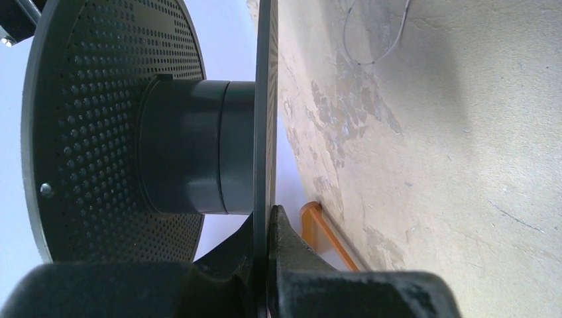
From this vantage point, how far off is point (164, 48)? Give it in centimetres. -> 15.6 cm
depth of point (539, 285)
Give it in centimetres. -> 19.1 cm
Judging by depth only, is point (26, 30) nearer to the viewer than point (83, 71)? Answer yes or no. -> no
Roughly how far is point (217, 67) from point (360, 105) in the actual scene? Give it in centimetres. -> 35.9 cm
Which is closer: point (360, 105), point (217, 67)? -> point (360, 105)
How far back from the lens is point (254, 44)? Give it in centimetres. -> 58.5 cm
Point (26, 30) is how far from point (83, 71)? Give it in centimetres. -> 11.9 cm
